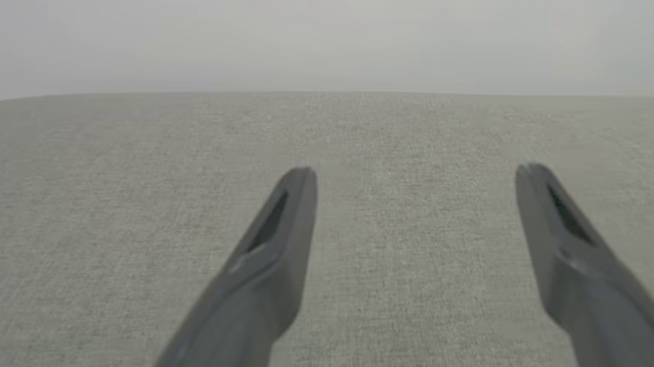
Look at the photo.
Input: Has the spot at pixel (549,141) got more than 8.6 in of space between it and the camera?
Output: Yes.
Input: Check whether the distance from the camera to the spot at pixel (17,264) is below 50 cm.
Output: Yes.
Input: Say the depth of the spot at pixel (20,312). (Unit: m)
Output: Roughly 0.260 m.
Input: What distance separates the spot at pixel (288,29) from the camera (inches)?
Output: Roughly 22.0 in.
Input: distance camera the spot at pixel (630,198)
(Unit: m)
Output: Roughly 0.280 m.
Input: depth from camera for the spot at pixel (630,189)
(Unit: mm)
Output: Roughly 286 mm.
